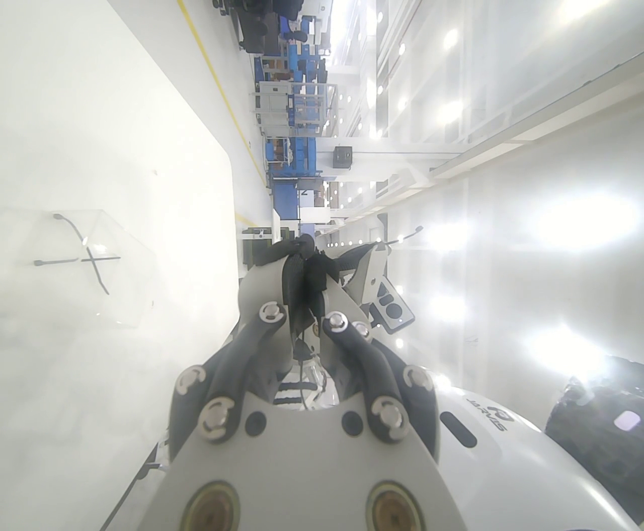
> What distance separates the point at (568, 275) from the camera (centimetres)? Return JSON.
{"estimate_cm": 302}
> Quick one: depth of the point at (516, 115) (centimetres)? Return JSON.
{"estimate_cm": 325}
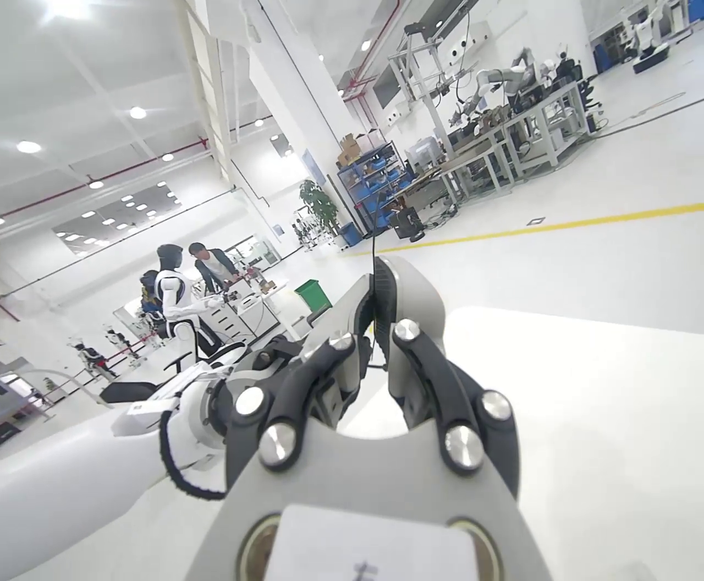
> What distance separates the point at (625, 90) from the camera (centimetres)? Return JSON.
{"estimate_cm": 398}
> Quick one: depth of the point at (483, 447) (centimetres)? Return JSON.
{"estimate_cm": 6}
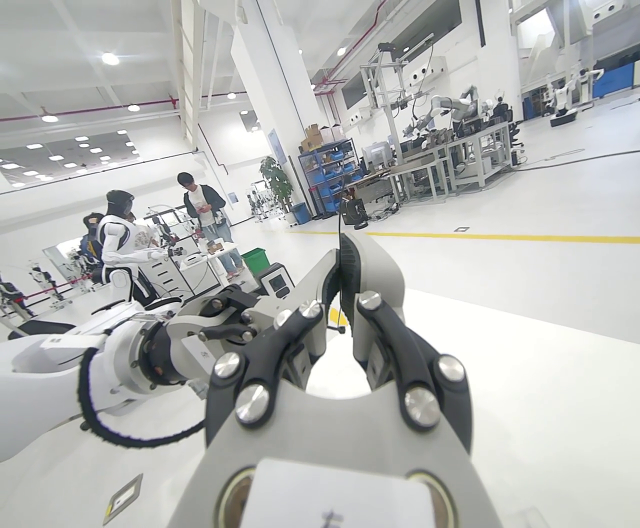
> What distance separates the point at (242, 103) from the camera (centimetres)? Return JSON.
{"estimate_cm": 604}
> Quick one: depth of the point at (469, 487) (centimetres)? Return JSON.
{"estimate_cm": 5}
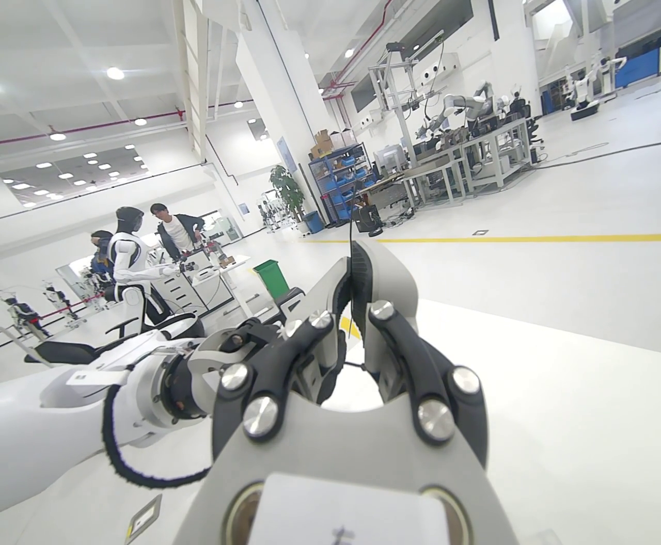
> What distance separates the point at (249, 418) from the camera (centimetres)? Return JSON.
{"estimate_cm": 6}
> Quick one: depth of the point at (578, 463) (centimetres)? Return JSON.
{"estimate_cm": 22}
